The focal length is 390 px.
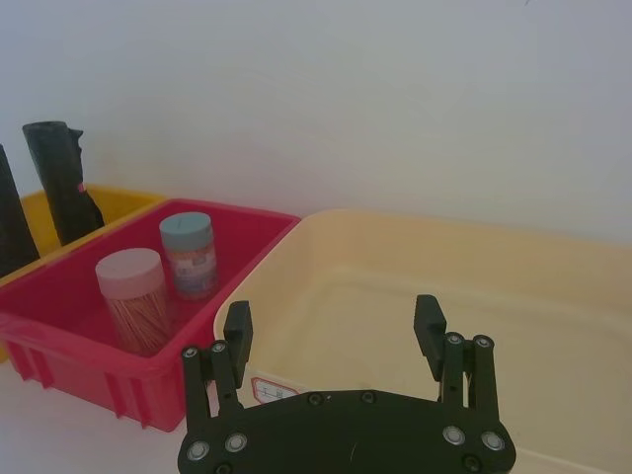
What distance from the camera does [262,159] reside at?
451 millimetres

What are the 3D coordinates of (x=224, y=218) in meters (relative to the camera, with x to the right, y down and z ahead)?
(-0.108, -0.021, 0.450)

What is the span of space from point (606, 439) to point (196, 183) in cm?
47.2

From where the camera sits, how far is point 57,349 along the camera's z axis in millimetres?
250

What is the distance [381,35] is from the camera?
0.349 m

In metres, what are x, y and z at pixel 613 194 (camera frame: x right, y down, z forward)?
(0.259, -0.038, 0.336)

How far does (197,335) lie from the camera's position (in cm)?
26.3

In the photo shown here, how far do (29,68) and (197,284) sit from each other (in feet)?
1.290

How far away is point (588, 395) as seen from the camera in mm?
286

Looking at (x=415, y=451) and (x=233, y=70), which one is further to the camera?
(x=233, y=70)

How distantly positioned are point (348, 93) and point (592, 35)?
0.202 m

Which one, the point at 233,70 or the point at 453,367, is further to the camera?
the point at 233,70

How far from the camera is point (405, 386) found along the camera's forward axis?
0.307 metres

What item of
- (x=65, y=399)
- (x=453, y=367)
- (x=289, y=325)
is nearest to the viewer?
(x=453, y=367)

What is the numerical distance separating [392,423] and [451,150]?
315mm

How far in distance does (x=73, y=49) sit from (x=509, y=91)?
0.500 m

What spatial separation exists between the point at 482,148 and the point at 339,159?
14.2 centimetres

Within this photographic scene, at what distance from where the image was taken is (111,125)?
1.661 feet

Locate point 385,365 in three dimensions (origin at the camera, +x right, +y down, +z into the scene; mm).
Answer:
(58, 110, 329)

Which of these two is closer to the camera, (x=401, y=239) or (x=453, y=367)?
(x=453, y=367)

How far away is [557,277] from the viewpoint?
350mm

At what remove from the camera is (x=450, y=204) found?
39.0 cm

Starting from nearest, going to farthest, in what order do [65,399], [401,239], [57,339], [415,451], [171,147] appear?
1. [415,451]
2. [57,339]
3. [65,399]
4. [401,239]
5. [171,147]
